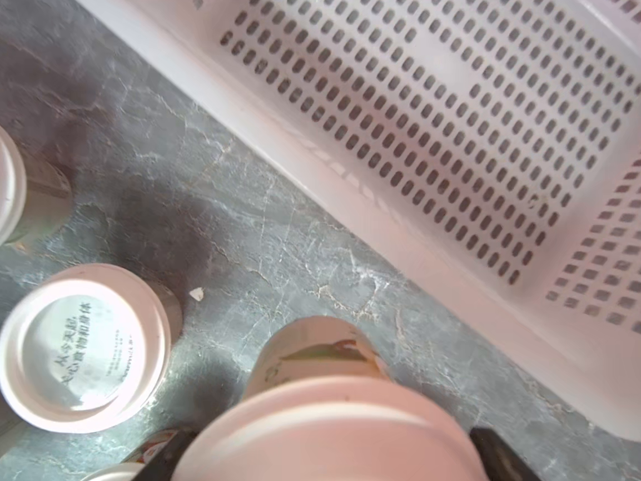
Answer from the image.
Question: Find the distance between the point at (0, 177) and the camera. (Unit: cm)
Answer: 17.6 cm

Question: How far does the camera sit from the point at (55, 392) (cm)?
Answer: 17.4 cm

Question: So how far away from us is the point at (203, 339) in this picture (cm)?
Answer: 25.1 cm

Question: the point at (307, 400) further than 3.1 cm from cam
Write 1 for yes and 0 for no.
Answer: 1

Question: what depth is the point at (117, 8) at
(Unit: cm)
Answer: 14.6 cm

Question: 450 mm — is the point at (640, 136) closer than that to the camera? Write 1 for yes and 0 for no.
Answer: 1

